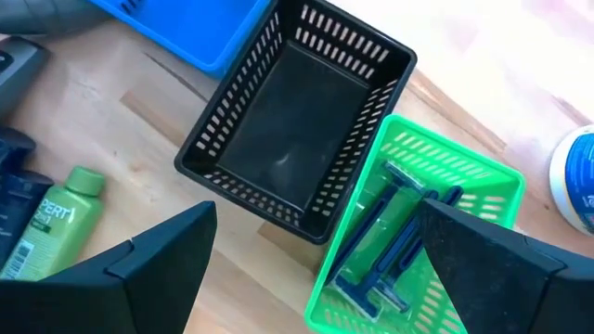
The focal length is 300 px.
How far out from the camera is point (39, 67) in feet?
0.755

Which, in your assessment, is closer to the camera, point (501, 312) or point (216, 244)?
point (501, 312)

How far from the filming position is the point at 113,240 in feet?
0.758

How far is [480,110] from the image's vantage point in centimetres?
27.3

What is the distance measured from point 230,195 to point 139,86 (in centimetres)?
13.1

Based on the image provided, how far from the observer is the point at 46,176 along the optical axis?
22.9 cm

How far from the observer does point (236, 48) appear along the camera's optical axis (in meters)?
0.203

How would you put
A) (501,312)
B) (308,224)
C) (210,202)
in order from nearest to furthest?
(501,312), (210,202), (308,224)

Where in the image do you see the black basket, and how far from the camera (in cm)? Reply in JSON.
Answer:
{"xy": [297, 130], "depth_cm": 25.4}

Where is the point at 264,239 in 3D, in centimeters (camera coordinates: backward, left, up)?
(-24.3, 2.6, -5.8)

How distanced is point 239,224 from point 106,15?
0.668 feet

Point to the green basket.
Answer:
[419, 242]

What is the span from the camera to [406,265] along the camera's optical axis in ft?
0.799

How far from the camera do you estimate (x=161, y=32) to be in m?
0.247

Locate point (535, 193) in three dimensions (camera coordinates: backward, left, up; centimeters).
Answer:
(-27.0, -21.5, -2.3)

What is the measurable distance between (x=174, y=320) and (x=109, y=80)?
230 mm

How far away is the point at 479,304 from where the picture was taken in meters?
0.078

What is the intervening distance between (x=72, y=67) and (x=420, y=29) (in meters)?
0.299

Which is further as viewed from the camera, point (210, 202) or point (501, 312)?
point (210, 202)
